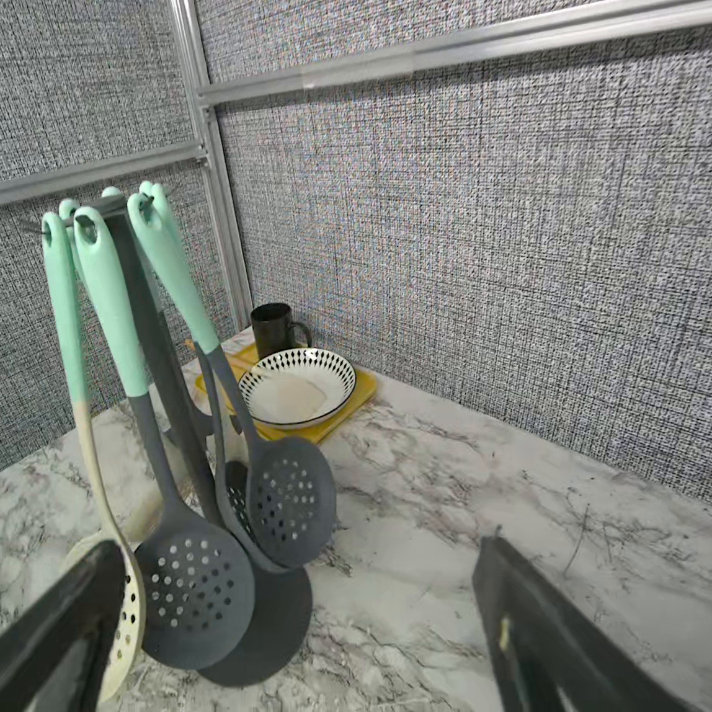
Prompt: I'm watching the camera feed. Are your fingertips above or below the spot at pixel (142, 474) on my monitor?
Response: Below

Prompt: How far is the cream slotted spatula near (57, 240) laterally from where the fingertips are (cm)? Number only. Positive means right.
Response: -14.2

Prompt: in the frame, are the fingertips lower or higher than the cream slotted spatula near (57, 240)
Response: Lower

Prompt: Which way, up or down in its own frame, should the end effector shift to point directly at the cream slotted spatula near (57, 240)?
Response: up

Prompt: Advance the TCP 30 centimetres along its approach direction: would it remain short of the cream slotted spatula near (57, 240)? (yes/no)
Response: No

